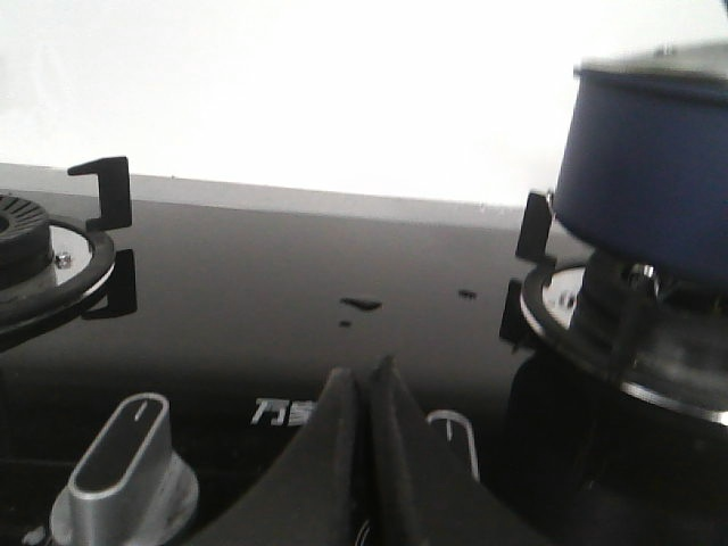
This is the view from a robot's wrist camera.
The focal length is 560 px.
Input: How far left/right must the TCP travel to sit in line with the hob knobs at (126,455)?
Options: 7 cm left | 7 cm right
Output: 7 cm left
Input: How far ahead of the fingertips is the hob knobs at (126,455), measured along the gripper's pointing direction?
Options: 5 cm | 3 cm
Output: 3 cm
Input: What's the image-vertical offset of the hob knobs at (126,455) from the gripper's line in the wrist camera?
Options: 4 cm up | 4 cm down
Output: 4 cm down
